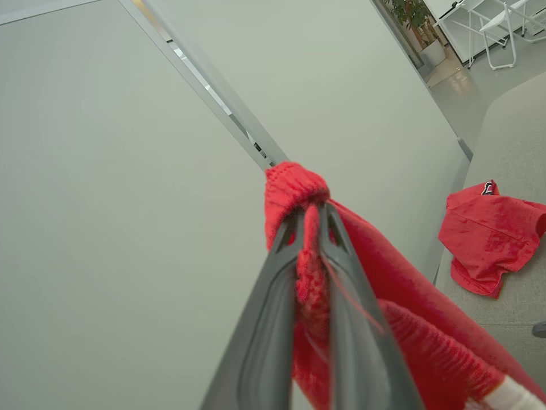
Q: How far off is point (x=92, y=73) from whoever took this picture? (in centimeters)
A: Around 52.5 cm
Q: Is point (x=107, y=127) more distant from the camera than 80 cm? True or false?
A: False
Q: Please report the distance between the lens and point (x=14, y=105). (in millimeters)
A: Around 454 mm
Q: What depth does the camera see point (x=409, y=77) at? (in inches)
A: Around 45.6 in
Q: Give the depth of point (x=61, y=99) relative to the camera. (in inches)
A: Around 19.3 in
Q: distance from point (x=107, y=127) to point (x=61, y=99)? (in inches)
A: Around 3.1 in
